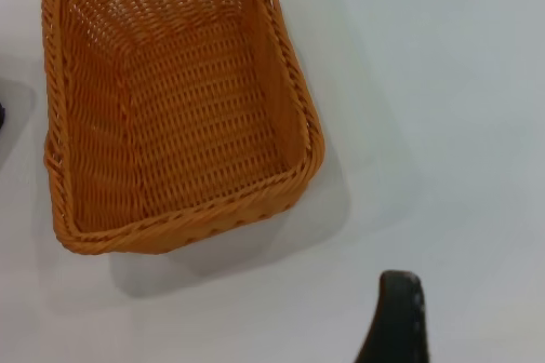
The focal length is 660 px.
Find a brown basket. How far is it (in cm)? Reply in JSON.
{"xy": [185, 137], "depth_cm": 59.3}
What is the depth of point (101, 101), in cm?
59.9
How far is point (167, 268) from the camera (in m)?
0.529
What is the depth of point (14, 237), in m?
0.564
